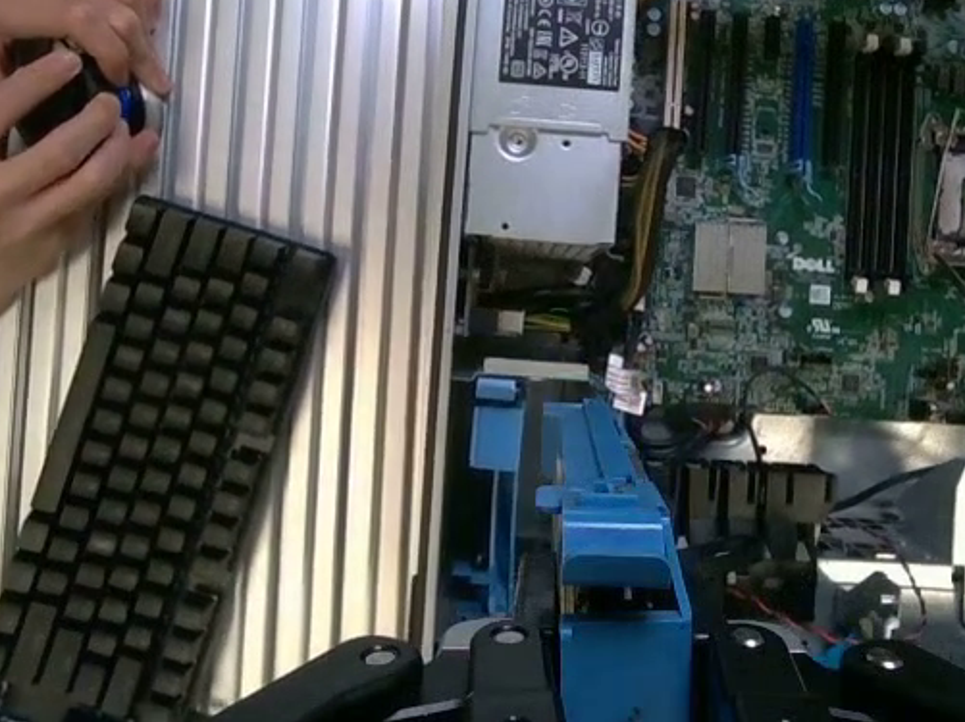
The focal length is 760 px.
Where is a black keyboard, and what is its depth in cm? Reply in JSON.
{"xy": [180, 399], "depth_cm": 43.7}
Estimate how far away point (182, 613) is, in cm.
43.2
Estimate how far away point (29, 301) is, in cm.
47.2
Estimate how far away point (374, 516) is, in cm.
47.3
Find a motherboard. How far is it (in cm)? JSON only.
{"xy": [883, 237], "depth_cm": 46.9}
